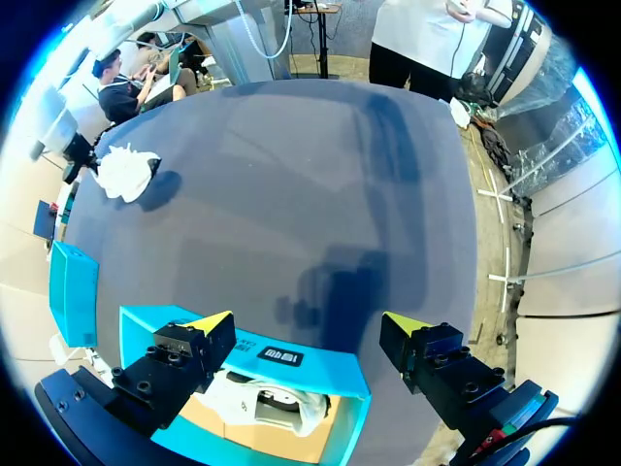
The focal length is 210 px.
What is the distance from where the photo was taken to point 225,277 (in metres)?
0.347

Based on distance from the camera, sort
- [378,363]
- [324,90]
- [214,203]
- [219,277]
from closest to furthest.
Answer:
[378,363]
[219,277]
[214,203]
[324,90]

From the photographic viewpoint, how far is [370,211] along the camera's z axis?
351 mm

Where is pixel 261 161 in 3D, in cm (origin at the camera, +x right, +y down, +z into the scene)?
(-9.8, -15.7, 39.8)

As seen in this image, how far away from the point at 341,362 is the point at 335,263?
6.24 inches

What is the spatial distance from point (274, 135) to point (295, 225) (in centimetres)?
22.1

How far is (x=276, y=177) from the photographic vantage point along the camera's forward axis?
38.5 cm

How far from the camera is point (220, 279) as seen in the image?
0.347 metres

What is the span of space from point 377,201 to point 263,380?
329mm

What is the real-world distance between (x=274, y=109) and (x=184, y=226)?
35.1cm

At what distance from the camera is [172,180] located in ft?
1.375

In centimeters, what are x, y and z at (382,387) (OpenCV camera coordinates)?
(13.0, 26.4, 27.2)

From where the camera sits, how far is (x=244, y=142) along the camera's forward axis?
0.418m

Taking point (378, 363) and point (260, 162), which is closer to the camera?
point (378, 363)

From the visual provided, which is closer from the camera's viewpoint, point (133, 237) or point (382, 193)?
point (382, 193)

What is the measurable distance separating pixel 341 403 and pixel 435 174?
1.545 ft

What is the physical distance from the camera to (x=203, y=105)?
484 mm

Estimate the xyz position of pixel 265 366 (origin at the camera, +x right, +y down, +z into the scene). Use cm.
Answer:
(-5.1, 15.0, 20.2)

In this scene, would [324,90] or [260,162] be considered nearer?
[260,162]

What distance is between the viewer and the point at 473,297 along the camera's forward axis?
0.954 feet

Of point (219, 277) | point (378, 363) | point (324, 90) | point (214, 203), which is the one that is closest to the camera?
point (378, 363)

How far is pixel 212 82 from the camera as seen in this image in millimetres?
1377

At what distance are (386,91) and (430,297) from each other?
1.693 feet
